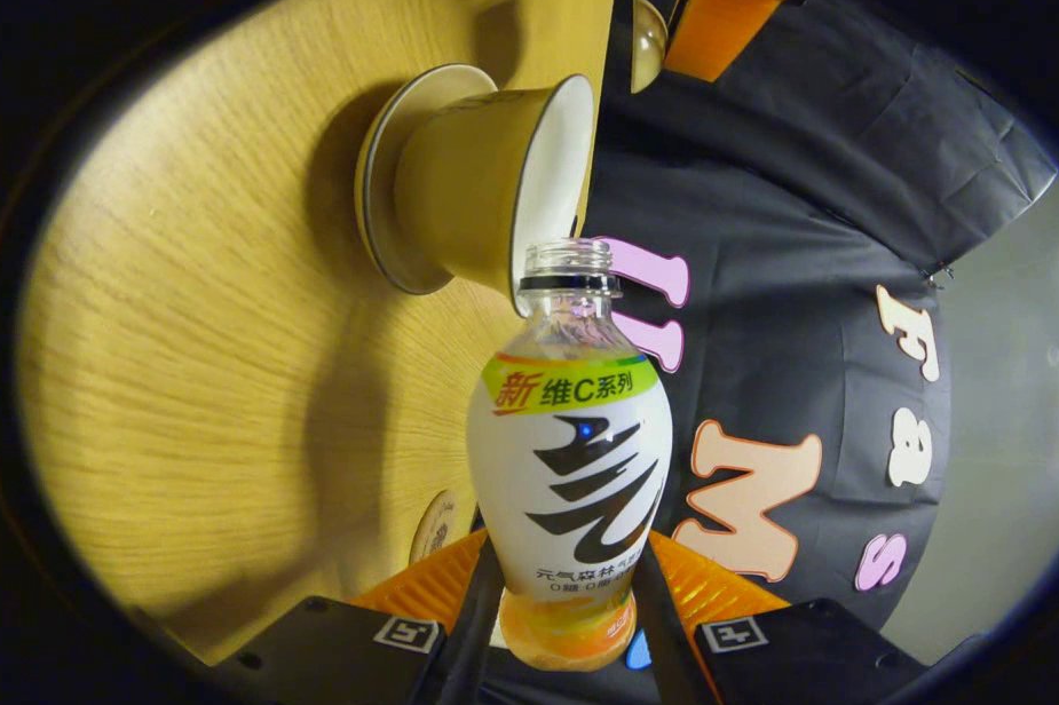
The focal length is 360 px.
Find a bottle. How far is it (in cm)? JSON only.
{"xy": [567, 405], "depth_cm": 7.6}
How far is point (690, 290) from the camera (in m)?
0.683
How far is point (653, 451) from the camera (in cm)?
8.4
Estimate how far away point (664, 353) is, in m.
0.615
